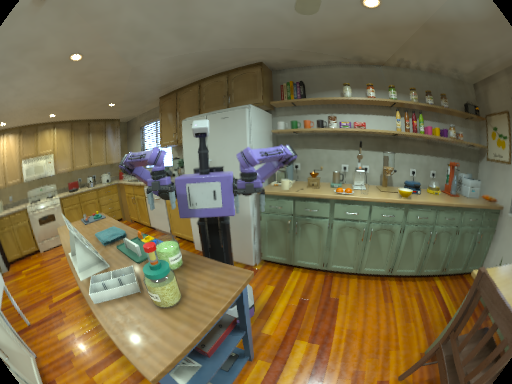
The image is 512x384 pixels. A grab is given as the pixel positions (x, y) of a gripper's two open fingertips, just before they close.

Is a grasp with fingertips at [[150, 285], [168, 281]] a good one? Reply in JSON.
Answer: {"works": false, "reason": "slips"}

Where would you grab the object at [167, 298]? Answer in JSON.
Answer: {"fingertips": [[143, 256], [160, 252]]}

